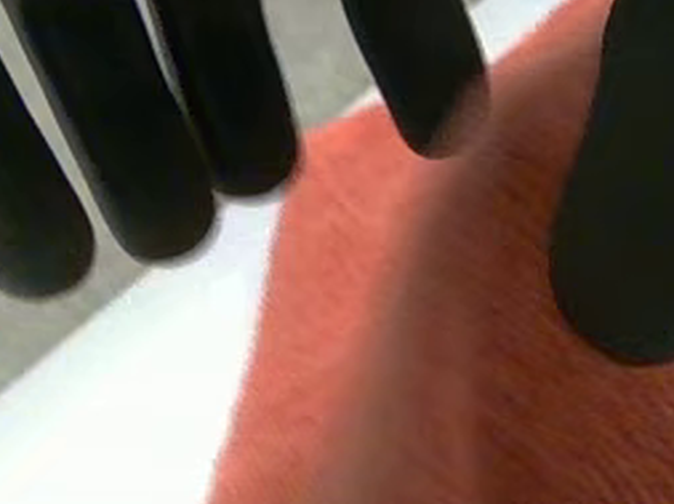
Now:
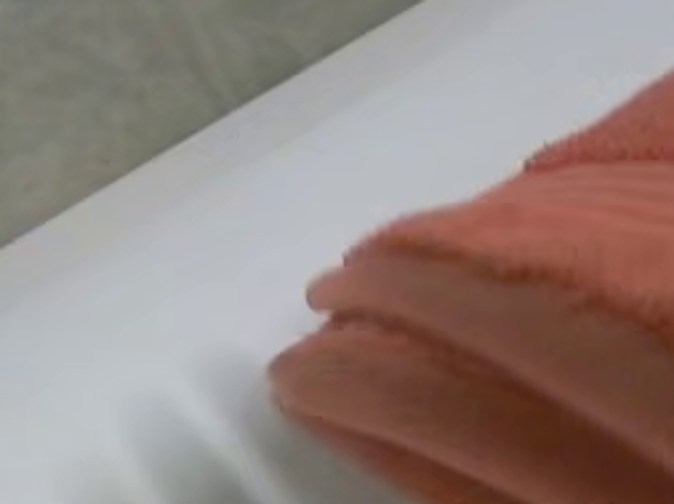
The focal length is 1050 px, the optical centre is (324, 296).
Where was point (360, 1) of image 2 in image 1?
out of view
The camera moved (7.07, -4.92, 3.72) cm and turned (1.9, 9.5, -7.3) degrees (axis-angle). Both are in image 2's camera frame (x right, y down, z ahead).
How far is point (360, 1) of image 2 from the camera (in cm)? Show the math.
Same point in image 1: out of view, so can't triangulate
Depth ≈ 67.5 cm
